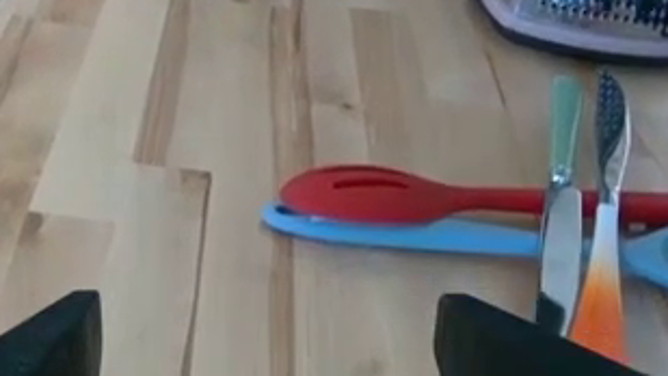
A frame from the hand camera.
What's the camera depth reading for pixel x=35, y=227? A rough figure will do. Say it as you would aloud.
twelve inches
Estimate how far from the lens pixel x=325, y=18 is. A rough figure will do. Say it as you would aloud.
twenty inches
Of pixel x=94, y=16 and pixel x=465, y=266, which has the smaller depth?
pixel x=465, y=266
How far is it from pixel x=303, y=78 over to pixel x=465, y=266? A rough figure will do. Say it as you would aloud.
six inches
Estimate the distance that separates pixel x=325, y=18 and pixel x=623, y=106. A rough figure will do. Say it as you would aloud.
eight inches
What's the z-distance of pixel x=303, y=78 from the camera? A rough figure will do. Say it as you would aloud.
eighteen inches
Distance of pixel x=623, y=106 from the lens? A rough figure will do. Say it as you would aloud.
eighteen inches
